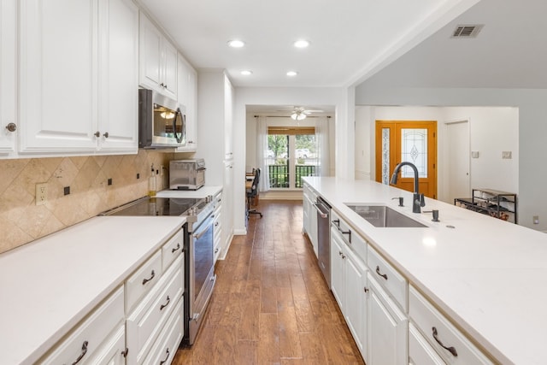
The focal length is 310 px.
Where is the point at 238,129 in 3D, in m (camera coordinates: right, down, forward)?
(-0.55, -0.85, 4.94)

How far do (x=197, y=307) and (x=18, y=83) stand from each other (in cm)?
173

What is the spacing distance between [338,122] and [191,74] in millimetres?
2456

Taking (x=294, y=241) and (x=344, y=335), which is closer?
(x=344, y=335)

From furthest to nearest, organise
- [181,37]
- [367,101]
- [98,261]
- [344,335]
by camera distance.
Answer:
1. [367,101]
2. [181,37]
3. [344,335]
4. [98,261]

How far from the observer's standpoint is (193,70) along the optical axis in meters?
3.61

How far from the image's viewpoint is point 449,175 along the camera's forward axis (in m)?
7.70

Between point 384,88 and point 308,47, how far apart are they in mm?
2605

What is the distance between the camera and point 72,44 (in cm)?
136

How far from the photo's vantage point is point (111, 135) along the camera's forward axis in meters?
1.71

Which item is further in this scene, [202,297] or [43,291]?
[202,297]

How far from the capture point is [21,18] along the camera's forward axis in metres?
1.08

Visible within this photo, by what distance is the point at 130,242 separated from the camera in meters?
1.50

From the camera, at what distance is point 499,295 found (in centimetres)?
95

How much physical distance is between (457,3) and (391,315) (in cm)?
203

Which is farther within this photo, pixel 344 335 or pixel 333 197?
pixel 333 197

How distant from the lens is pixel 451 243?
1.49 m

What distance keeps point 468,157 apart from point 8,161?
791 centimetres

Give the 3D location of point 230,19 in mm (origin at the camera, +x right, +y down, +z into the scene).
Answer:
(-340, -1286, 2436)

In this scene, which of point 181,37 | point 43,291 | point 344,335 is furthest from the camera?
point 181,37

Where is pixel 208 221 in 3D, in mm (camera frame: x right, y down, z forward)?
(-540, 325, 2553)

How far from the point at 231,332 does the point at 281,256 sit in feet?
5.87

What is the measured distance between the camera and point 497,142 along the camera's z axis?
20.0 ft
